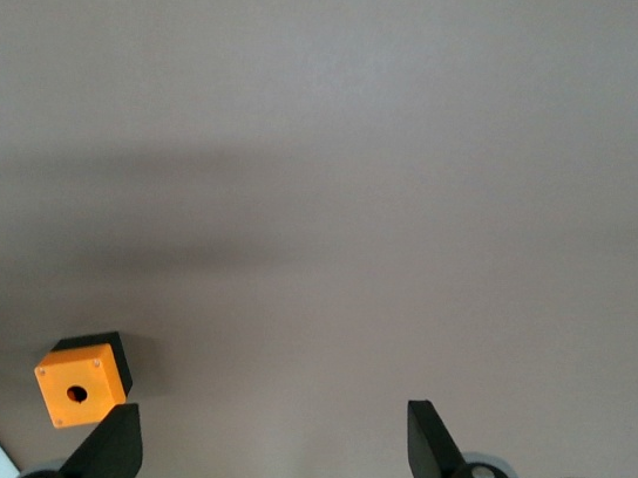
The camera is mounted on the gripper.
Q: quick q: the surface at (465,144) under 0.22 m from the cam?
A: no
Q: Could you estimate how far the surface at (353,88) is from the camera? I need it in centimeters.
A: around 48.1 cm
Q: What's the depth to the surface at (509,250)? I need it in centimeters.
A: around 55.4 cm
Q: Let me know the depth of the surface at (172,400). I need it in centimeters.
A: around 56.8 cm
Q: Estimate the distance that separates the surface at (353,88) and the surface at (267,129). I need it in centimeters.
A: around 10.0 cm
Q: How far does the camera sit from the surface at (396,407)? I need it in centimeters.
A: around 60.4 cm
